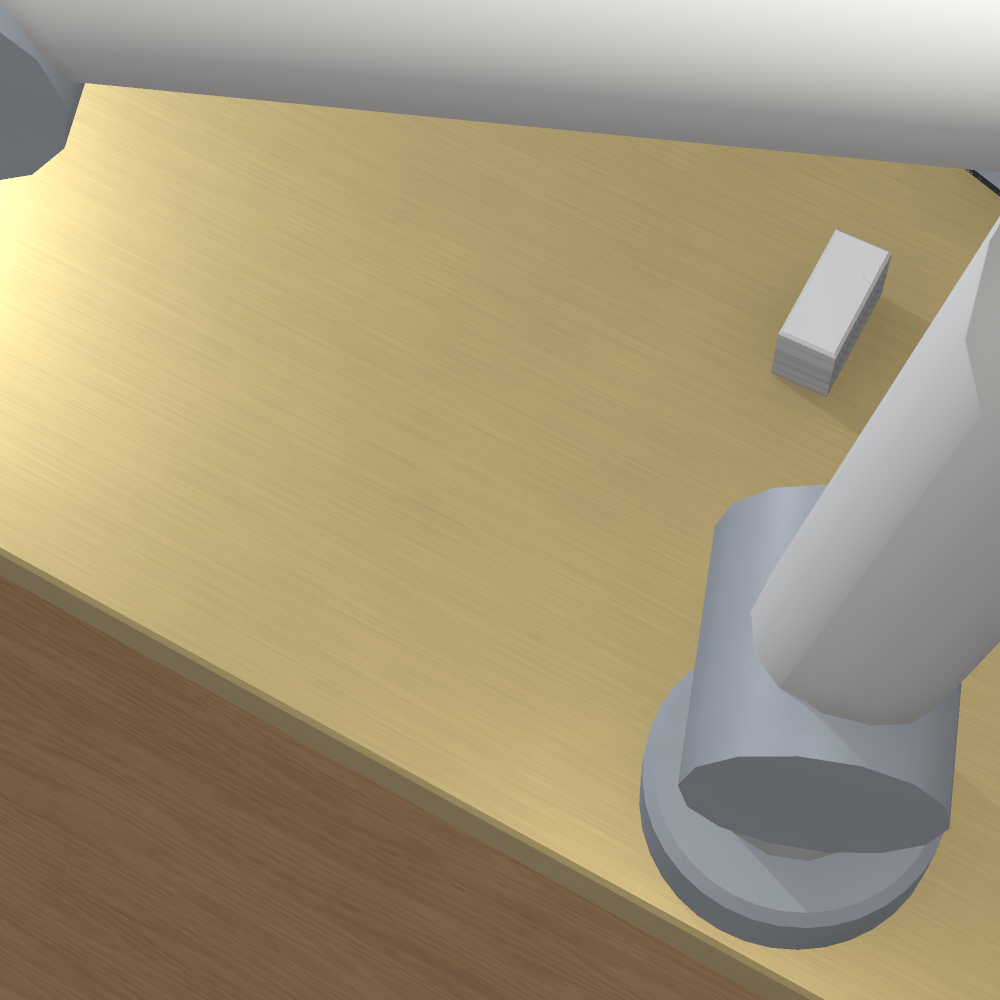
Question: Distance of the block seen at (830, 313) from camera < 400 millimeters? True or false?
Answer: false

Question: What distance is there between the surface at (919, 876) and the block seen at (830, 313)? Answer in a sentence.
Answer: As the crow flies, the surface at (919, 876) to the block seen at (830, 313) is 221 millimeters.

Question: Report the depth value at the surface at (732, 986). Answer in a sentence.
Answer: Measured from the camera, the surface at (732, 986) is 1496 millimeters away.

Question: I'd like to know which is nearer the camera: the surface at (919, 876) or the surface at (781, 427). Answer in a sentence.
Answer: Weighing the surface at (919, 876) against the surface at (781, 427) for camera distance, the nearer is the surface at (919, 876).

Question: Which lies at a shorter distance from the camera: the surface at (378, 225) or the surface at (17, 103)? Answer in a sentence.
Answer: Looking at the surface at (378, 225) and the surface at (17, 103), the camera sits closer to the surface at (17, 103).

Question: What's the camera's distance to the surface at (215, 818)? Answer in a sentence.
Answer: The surface at (215, 818) appears at a camera distance of 1556 millimeters.

